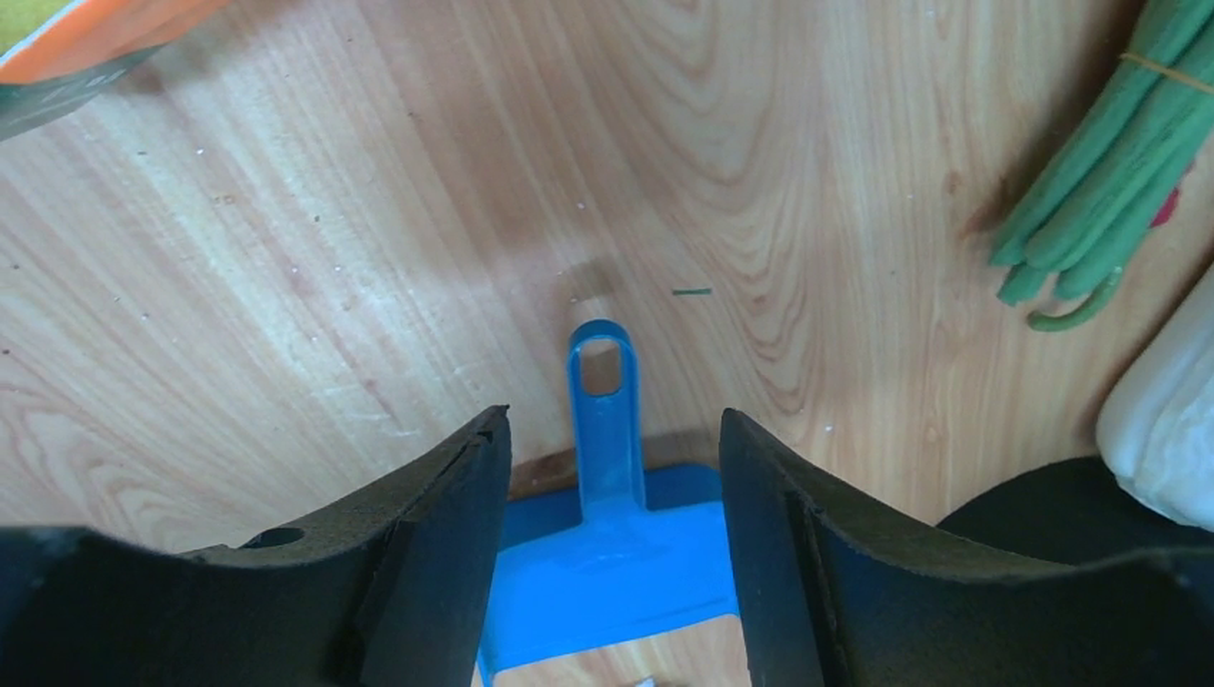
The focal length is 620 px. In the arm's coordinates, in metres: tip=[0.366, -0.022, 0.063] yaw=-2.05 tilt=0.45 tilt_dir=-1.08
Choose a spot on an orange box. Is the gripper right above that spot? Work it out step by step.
Orange box: at (86, 36)
Spot straight below the gripper: (573, 334)
Gap right in the picture ≈ -0.078 m
Gap up in the picture ≈ 0.083 m
Picture right, in the arm's axes = (cos(yaw), sin(yaw)) = (cos(-2.05), sin(-2.05)) = (-0.461, -0.887)
Picture up, in the arm's axes = (-sin(yaw), cos(yaw)) = (0.887, -0.461)
Move = gap right * picture right + gap up * picture up = -0.078 * (-0.461, -0.887) + 0.083 * (0.887, -0.461) = (0.110, 0.031) m
Target = tip + move = (0.366, -0.022) + (0.110, 0.031) = (0.476, 0.009) m
Length of the move = sqrt(0.110^2 + 0.031^2) = 0.114 m
Lined up (within 0.02 m)? 0.114 >= 0.02, so no
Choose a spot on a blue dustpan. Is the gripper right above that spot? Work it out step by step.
Blue dustpan: at (619, 560)
Spot straight below the gripper: (573, 334)
Gap right in the picture ≈ 0.014 m
Gap up in the picture ≈ -0.097 m
Picture right, in the arm's axes = (cos(yaw), sin(yaw)) = (cos(-2.05), sin(-2.05)) = (-0.461, -0.887)
Picture up, in the arm's axes = (-sin(yaw), cos(yaw)) = (0.887, -0.461)
Move = gap right * picture right + gap up * picture up = 0.014 * (-0.461, -0.887) + (-0.097) * (0.887, -0.461) = (-0.092, 0.032) m
Target = tip + move = (0.366, -0.022) + (-0.092, 0.032) = (0.274, 0.010) m
Length of the move = sqrt((-0.092)^2 + 0.032^2) = 0.097 m
Lined up (within 0.02 m)? 0.097 >= 0.02, so no
